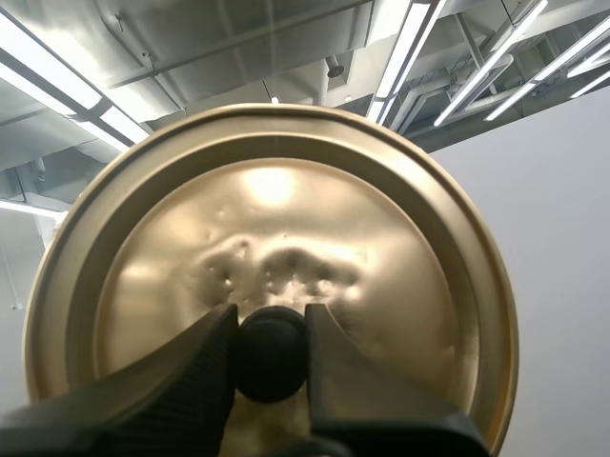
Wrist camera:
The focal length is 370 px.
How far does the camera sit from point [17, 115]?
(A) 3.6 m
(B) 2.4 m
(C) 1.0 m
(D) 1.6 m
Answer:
B
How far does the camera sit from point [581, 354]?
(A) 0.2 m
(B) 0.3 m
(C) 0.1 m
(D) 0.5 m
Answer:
D
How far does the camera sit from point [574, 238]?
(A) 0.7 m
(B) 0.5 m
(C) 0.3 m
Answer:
B
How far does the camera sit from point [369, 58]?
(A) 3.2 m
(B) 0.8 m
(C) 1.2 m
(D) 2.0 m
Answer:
A
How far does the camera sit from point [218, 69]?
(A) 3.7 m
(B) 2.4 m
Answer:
B
